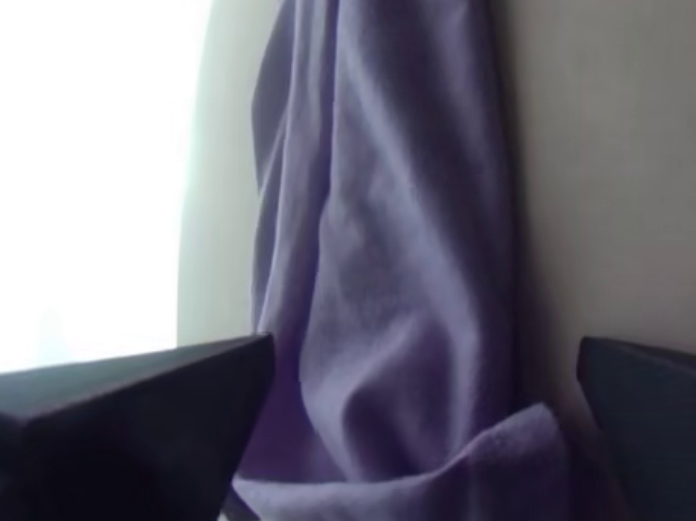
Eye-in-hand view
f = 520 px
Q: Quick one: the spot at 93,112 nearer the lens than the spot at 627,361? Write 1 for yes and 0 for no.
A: 0
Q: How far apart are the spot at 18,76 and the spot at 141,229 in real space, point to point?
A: It comes to 0.275 m.
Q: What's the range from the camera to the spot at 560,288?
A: 0.107 m.
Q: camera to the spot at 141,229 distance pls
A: Somewhere near 0.653 m.
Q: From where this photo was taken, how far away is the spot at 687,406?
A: Its depth is about 0.063 m.
